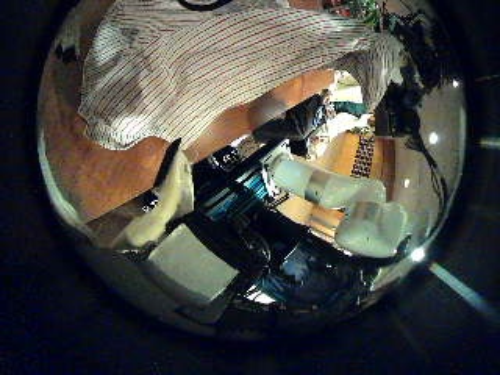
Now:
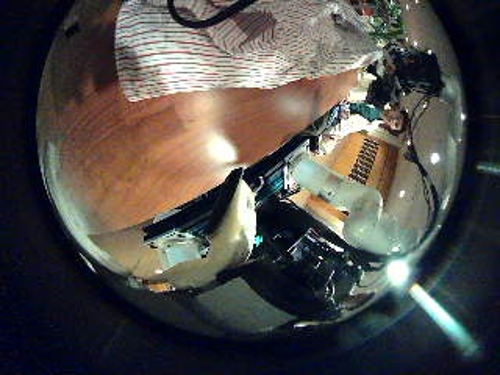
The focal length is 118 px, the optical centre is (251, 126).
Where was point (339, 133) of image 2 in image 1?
[328, 134]
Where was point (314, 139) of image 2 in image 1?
[302, 143]
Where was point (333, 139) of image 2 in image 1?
[323, 141]
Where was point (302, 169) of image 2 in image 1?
[284, 171]
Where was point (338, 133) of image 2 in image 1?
[326, 134]
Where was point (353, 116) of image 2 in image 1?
[340, 114]
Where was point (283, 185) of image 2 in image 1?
[267, 192]
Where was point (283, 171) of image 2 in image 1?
[262, 174]
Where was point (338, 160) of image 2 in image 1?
[336, 164]
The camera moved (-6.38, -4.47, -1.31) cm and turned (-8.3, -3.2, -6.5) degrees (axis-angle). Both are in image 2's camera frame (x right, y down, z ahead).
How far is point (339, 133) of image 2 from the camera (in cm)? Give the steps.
In image 1: (328, 134)
Lens distortion: too large to triangulate
Depth ≈ 77.8 cm
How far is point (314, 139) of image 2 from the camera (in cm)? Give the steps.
In image 1: (302, 143)
Lens distortion: too large to triangulate
Depth ≈ 84.4 cm
